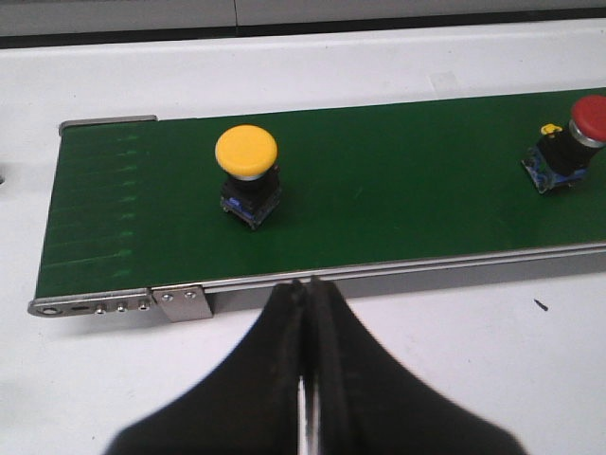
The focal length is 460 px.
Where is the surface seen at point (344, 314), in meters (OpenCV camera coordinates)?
(0.009, 0.023, 0.099)

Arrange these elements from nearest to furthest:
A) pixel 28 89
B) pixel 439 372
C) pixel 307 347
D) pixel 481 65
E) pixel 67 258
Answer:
1. pixel 307 347
2. pixel 67 258
3. pixel 439 372
4. pixel 28 89
5. pixel 481 65

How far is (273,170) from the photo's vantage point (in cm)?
31.1

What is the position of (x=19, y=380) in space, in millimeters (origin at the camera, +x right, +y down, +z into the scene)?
(-212, 130, 348)

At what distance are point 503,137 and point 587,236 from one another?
0.100 meters

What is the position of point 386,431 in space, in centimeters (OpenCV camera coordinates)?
(1.1, 2.9, 6.1)

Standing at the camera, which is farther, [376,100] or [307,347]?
[376,100]

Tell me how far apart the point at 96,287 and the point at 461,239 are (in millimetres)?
258

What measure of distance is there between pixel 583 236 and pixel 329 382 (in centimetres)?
33.6

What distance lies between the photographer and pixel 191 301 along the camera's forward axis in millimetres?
337

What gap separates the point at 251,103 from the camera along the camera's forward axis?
489 mm

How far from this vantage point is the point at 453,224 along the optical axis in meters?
0.347

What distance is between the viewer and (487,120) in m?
0.399

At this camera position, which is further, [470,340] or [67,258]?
[470,340]

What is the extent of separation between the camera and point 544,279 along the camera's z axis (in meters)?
0.404

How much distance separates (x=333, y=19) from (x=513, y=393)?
425 millimetres

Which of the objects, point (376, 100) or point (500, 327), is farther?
point (376, 100)

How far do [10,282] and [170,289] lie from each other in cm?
16.6

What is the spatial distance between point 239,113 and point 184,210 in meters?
0.170

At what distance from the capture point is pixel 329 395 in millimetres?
74

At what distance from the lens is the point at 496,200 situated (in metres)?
0.359

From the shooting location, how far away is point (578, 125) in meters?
0.321

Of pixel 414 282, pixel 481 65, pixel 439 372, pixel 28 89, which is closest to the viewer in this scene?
pixel 439 372
